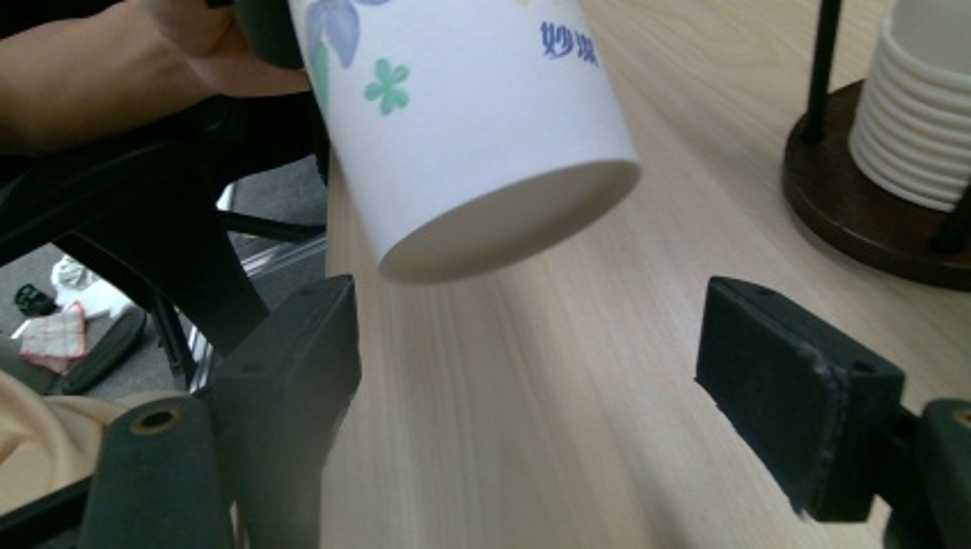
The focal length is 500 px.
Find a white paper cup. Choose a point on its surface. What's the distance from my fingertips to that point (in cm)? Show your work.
Where the fingertips would meet: at (524, 302), depth ≈ 11.2 cm
White paper cup: at (479, 138), depth ≈ 7.4 cm
Ahead = object depth − fingertip depth = 7.4 − 11.2 = -3.8 cm
Right of the fingertips ≈ -1.0 cm
Down from the fingertips ≈ -2.7 cm
Straight-line distance = √(ahead² + right² + down²) = √((-3.8)² + (-1.0)² + (-2.7)²) = 4.8 cm
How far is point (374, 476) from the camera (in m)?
0.181
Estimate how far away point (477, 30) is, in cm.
7.4
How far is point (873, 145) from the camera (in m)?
0.169
